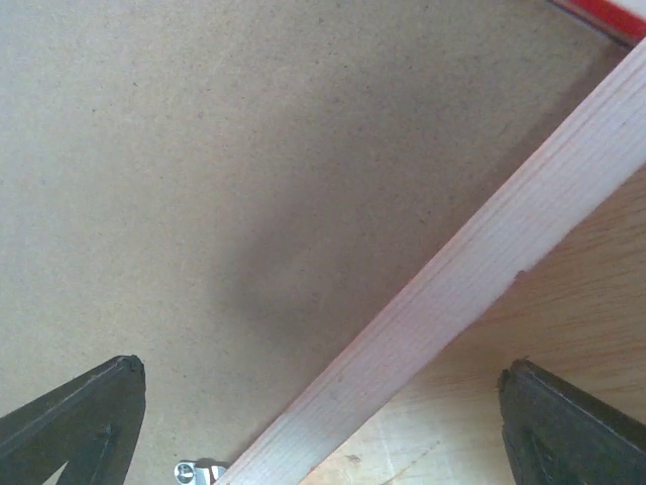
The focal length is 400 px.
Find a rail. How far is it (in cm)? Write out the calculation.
Pixel: (473, 272)
Opposite edges: (429, 261), (482, 312)
Size in the image = √((482 - 429)² + (312 - 261)²) = 74 px
True size ≈ 1.7 cm
Distance = focal length · true size / size in the image = 400 · 1.7 / 74 = 9.2 cm
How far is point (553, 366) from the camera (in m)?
0.09
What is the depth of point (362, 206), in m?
0.12
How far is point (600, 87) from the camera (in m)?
0.08
